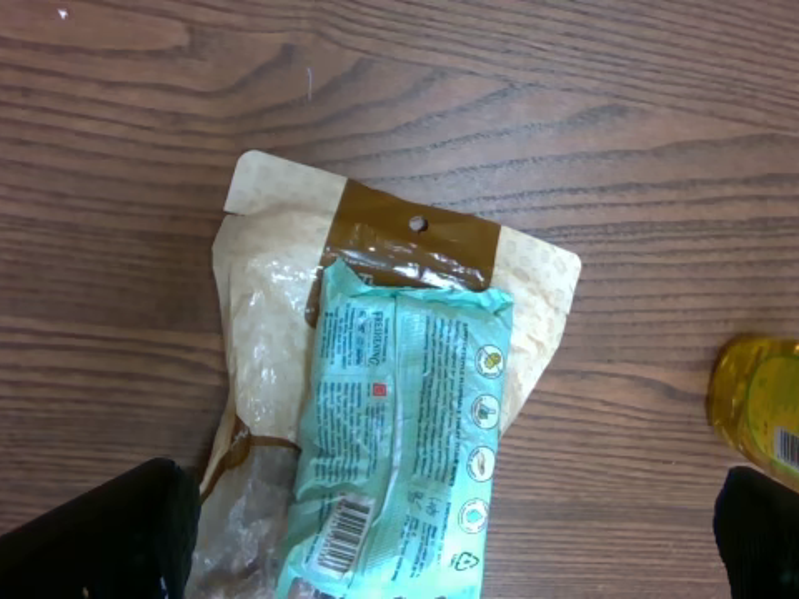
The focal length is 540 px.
What's the distance from my viewpoint to the teal packet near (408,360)?
Options: 382 mm | 729 mm | 1391 mm | 200 mm
Answer: 200 mm
Left of the end effector or right of it, where's the teal packet?
Options: right | left
Answer: left
